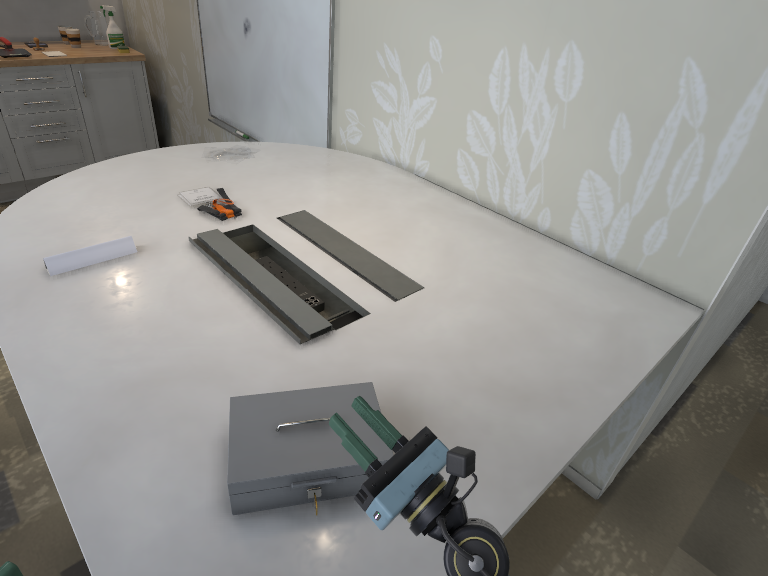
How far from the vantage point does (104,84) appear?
3367mm

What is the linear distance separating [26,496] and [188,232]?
1108 millimetres

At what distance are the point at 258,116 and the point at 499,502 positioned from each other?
2507 millimetres

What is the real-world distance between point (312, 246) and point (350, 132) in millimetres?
971

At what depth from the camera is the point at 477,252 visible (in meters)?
1.50

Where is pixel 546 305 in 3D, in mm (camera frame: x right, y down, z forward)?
(433, 47, 1289)

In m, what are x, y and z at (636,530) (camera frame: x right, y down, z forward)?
(0.913, 0.877, 1.751)

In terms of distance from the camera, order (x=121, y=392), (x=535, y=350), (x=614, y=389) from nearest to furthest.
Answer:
(x=121, y=392) → (x=614, y=389) → (x=535, y=350)

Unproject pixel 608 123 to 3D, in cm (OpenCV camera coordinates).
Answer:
(63.4, -46.4, 136.7)

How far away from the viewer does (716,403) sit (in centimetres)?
232.8

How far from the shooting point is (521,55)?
1.49 m

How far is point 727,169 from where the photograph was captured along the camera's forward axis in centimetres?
119.6

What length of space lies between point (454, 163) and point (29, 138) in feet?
9.89

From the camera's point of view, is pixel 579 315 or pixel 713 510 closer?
pixel 579 315

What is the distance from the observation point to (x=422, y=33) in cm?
173.6

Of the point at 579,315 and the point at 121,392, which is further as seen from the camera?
the point at 579,315

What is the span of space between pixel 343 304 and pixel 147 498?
0.73 m

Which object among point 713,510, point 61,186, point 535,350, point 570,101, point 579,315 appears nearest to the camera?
point 535,350

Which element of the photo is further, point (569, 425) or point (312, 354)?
point (312, 354)

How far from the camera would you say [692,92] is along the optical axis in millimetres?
1197

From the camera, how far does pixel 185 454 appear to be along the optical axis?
0.82 m

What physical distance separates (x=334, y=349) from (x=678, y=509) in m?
1.61

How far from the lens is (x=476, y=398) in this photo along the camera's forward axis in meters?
0.99
